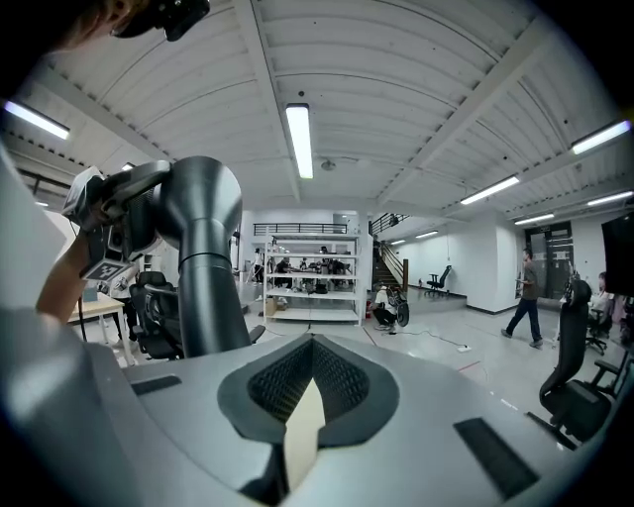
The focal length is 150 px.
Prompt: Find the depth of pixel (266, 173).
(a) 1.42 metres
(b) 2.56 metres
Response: (b)

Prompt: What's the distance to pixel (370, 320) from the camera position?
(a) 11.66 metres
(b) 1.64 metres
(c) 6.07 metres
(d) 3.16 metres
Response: (d)

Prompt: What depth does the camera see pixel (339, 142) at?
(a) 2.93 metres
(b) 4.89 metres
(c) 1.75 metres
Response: (c)

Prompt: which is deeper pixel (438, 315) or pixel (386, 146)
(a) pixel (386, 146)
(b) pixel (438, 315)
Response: (b)

